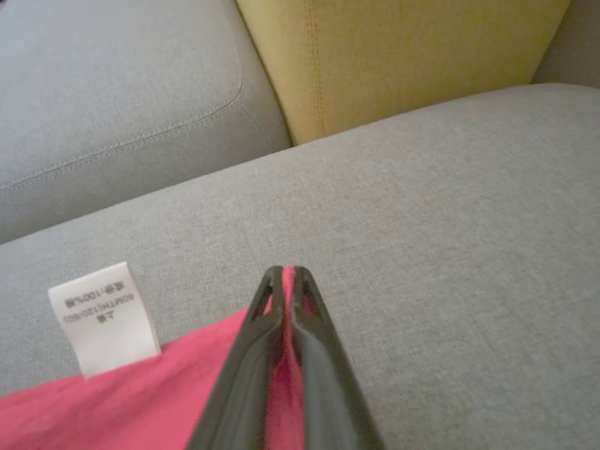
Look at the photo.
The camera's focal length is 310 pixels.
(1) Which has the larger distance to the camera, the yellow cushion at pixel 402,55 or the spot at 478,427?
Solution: The yellow cushion at pixel 402,55 is the farther one.
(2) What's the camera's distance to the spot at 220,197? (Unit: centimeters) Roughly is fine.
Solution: Somewhere near 25 centimeters.
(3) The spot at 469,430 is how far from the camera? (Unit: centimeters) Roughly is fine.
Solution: Roughly 13 centimeters from the viewpoint.
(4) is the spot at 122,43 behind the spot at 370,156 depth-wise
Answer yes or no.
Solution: Yes
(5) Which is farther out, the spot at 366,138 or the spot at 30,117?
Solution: the spot at 30,117
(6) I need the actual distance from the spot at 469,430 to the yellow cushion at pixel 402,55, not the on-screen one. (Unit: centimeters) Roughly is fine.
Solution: Straight line: 32 centimeters.
